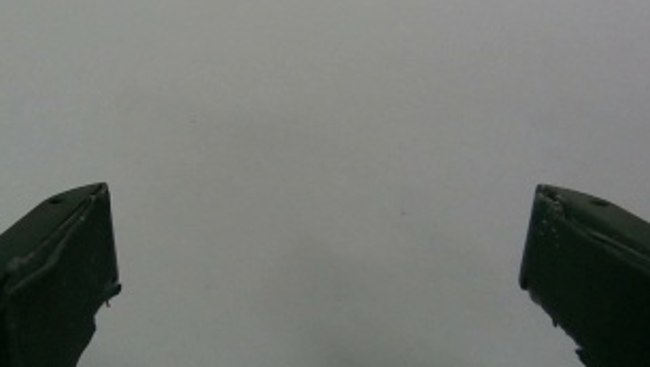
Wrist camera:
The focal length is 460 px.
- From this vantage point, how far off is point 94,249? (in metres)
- It's 0.081 m away.
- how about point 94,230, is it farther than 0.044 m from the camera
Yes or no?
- yes
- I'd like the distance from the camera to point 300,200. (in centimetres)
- The camera is 17.2 cm from point 300,200.
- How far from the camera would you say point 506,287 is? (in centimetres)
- Somewhere near 16.2 cm.
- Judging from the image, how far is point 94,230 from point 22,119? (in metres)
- Estimated: 0.137 m.
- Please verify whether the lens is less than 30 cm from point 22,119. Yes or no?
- yes
